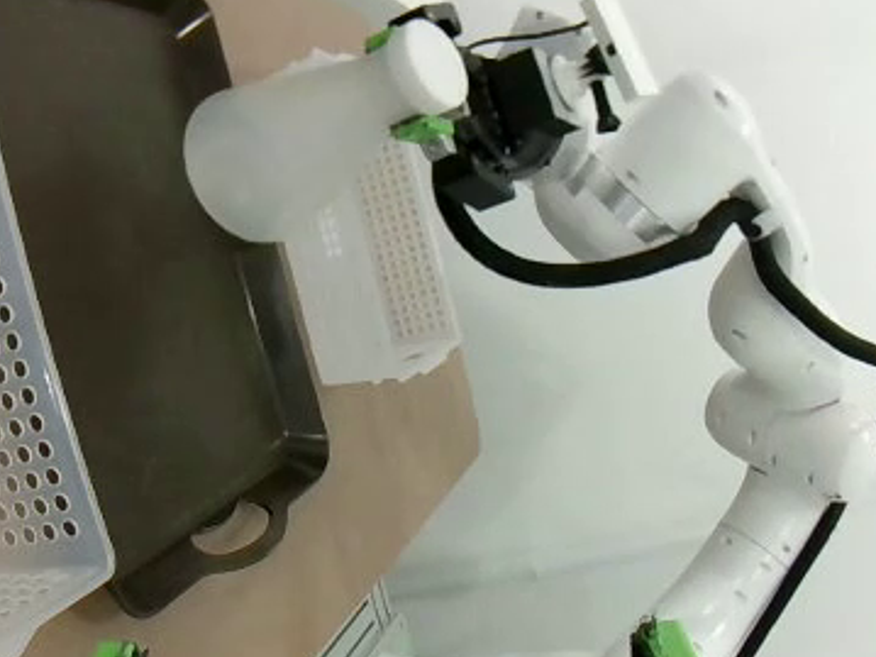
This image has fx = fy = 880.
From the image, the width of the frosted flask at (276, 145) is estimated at 8 centimeters.
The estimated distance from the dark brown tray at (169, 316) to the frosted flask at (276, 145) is 13 centimeters.
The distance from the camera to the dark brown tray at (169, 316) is 56 centimeters.
